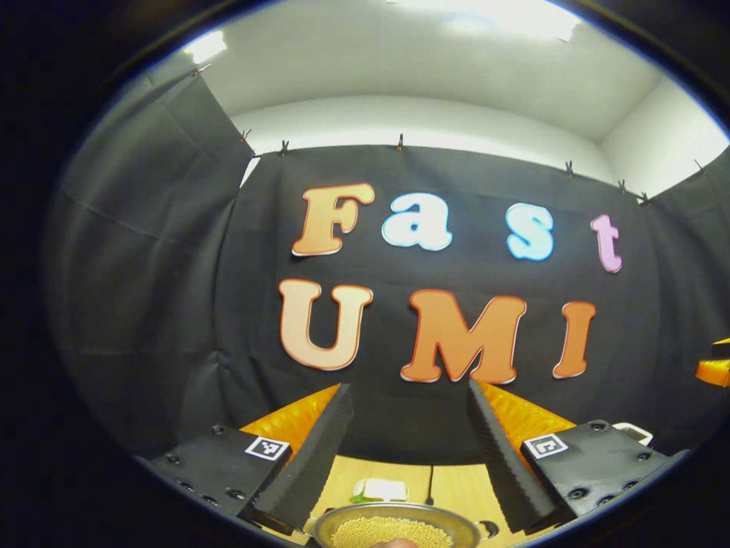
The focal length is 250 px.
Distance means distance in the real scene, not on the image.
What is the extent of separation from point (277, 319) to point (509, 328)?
0.73 metres

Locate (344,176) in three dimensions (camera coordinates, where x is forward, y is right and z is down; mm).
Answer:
(890, -96, -440)

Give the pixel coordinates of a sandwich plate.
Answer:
[379, 489]

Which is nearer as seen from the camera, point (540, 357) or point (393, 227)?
point (540, 357)

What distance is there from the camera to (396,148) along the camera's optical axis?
0.91 meters

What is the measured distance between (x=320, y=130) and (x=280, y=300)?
1547 mm

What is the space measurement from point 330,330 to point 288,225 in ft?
1.50

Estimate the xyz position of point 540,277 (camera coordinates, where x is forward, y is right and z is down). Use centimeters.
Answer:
(60.6, 54.2, 1.1)

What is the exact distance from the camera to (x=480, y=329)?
58.2 cm

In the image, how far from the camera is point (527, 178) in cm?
75.9

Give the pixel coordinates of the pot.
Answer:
(391,530)

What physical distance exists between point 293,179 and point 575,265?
1.15 meters

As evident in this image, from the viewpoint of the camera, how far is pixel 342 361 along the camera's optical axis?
2.210ft

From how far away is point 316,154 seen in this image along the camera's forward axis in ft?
3.16

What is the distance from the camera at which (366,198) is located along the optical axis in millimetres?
832

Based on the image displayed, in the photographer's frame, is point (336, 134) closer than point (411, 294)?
No

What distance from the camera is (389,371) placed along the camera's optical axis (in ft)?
2.08

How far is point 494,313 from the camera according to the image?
1.919 feet

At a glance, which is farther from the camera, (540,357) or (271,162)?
(271,162)
